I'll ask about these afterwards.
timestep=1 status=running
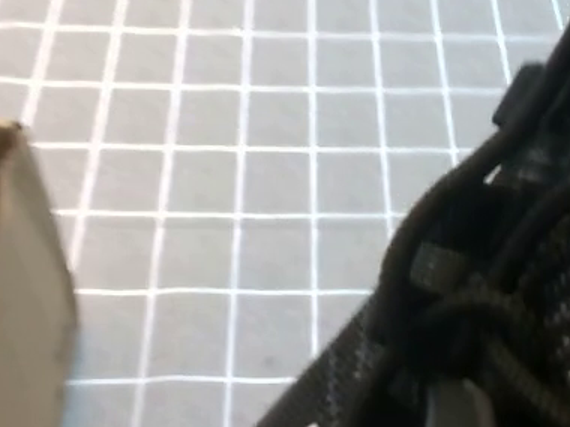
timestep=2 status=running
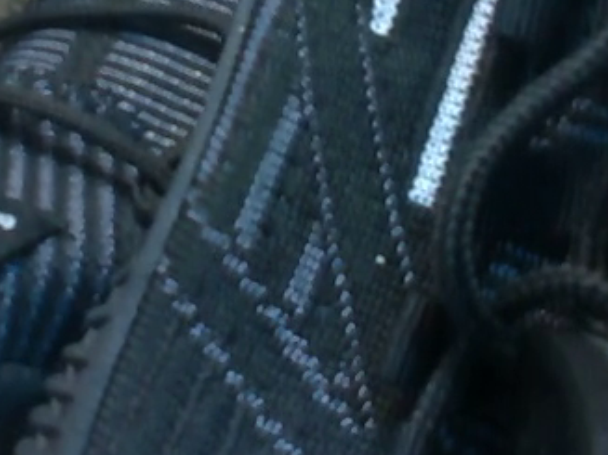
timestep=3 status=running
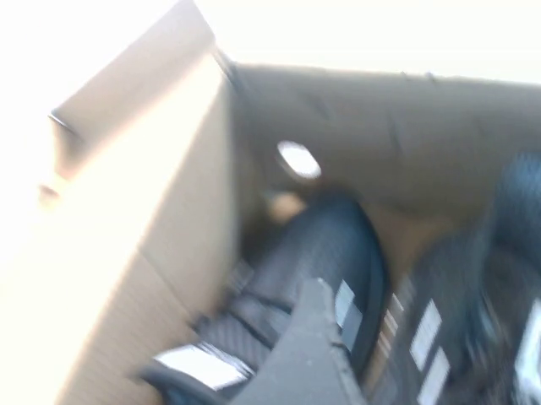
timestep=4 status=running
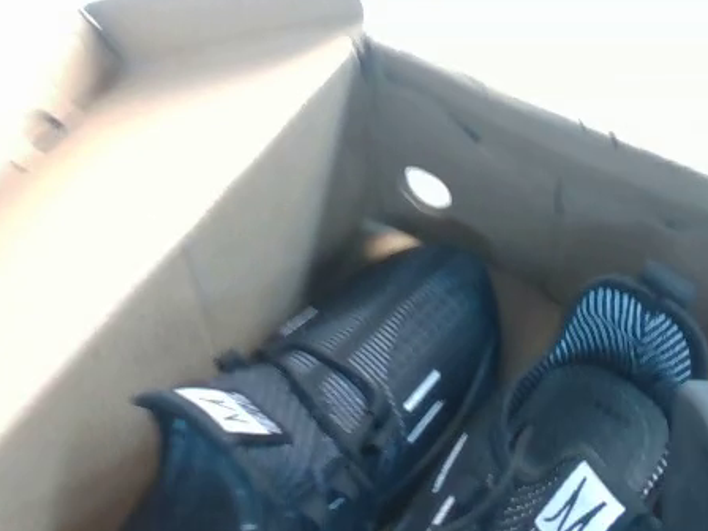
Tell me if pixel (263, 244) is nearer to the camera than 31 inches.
Yep.
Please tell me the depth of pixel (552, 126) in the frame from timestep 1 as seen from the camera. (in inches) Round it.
Looks like 5 inches.
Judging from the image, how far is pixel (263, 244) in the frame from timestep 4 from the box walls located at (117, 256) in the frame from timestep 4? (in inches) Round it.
About 3 inches apart.
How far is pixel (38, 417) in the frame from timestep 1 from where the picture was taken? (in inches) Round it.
Roughly 14 inches from the viewpoint.
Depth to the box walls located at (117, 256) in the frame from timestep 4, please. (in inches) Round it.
That's 15 inches.
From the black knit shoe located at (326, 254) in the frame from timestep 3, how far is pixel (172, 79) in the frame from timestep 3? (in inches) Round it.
Best guess: 6 inches.
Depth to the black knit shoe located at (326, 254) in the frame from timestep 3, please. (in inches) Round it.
The camera is 12 inches from the black knit shoe located at (326, 254) in the frame from timestep 3.
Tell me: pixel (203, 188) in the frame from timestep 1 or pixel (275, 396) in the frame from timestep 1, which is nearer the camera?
That's pixel (275, 396) in the frame from timestep 1.
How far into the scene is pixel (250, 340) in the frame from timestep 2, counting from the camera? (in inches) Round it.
Around 5 inches.
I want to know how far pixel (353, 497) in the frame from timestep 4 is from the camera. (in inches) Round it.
Looks like 15 inches.
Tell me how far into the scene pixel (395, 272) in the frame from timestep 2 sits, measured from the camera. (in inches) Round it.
Looks like 5 inches.
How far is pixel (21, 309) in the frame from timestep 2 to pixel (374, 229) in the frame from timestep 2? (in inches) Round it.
The distance is about 2 inches.
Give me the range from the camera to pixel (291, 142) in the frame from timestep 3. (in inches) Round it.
The camera is 14 inches from pixel (291, 142) in the frame from timestep 3.
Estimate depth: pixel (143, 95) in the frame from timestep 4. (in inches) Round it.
It's about 20 inches away.
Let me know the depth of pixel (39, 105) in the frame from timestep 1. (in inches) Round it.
21 inches from the camera.
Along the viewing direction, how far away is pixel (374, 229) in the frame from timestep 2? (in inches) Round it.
I'd say 5 inches.
